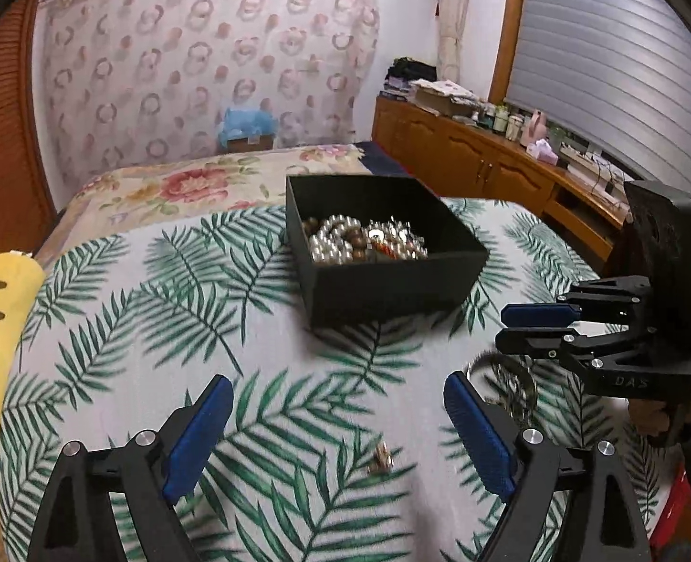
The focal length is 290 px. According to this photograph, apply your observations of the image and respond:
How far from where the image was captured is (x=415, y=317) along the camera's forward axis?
8.42 inches

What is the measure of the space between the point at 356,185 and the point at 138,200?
37.99 inches

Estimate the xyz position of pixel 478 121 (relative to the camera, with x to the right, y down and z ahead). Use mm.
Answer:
(820, -997, 1487)

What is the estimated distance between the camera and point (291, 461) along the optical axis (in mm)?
128

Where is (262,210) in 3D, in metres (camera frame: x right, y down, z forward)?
(-0.086, -0.075, 0.295)

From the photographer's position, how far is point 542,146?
1.082 m

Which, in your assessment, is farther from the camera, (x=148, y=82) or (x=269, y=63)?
(x=269, y=63)

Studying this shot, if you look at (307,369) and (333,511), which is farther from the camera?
(307,369)

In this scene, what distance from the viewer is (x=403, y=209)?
0.285 metres

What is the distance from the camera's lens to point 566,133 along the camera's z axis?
118.7 centimetres

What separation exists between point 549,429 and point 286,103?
213.7 centimetres

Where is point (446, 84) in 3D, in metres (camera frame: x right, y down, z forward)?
(0.668, -1.298, 1.535)

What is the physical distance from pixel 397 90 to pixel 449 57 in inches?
19.36

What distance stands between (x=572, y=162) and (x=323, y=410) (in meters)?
1.792

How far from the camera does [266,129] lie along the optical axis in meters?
1.708

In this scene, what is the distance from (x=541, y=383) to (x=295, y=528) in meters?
0.196

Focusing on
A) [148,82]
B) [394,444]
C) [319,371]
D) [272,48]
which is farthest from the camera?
[272,48]

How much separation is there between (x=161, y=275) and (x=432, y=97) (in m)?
1.847

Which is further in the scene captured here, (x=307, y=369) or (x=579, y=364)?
(x=307, y=369)

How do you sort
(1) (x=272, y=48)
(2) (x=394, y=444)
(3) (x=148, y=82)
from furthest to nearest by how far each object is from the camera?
(1) (x=272, y=48)
(3) (x=148, y=82)
(2) (x=394, y=444)

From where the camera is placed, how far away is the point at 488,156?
1.294 metres

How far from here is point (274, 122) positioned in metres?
1.777

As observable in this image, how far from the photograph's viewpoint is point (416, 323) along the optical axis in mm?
210
